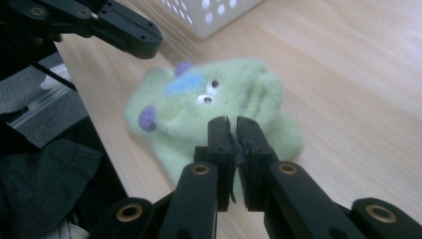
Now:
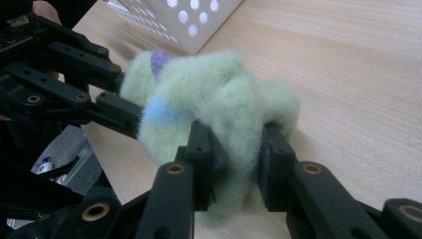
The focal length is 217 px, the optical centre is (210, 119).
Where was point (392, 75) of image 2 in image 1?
[355, 100]
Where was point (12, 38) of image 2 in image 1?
out of view
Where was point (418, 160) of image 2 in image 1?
[356, 162]
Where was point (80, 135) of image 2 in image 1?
[34, 85]
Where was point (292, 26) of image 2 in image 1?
[292, 41]
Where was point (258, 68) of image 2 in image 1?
hidden
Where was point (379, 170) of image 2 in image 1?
[331, 164]
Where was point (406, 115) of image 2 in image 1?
[357, 130]
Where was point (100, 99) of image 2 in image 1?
moved
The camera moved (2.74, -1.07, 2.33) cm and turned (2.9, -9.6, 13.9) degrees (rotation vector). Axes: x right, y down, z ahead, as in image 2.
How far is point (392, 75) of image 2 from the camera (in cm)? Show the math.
Same point in image 1: (355, 100)
Lens distortion: small
With the camera's turn undone = (355, 100) rotated by (-2.9, 9.6, -13.9) degrees = (404, 66)
Shift in x = 404 - 392 = 12 px
Pixels from centre = 404 - 210 = 194 px
Depth = (focal length * move right - pixels from centre * move ahead) / shift = (217 * 2.74 - 194 * 2.33) / 12 = (594.58 - 452.02) / 12 = 142.56 / 12 = 11.9 cm
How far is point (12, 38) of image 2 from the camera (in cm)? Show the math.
Same point in image 1: out of view, so can't triangulate
Estimated depth ~ 13.7 cm
